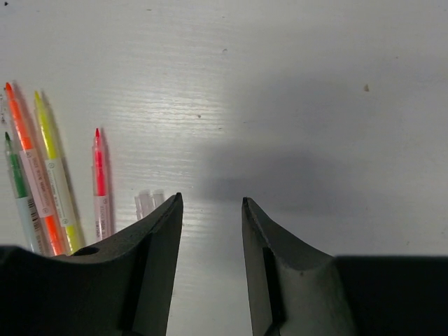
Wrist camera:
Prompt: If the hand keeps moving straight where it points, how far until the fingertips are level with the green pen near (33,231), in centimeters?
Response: 0.9 cm.

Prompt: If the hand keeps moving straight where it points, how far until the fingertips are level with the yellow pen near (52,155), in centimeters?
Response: 4.3 cm.

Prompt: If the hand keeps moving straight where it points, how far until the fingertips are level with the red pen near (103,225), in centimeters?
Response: 1.0 cm.

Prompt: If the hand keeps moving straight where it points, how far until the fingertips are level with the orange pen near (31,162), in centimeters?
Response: 4.0 cm.

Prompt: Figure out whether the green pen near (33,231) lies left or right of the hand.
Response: Left.

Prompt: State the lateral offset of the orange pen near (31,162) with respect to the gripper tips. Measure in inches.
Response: 5.0 in left.

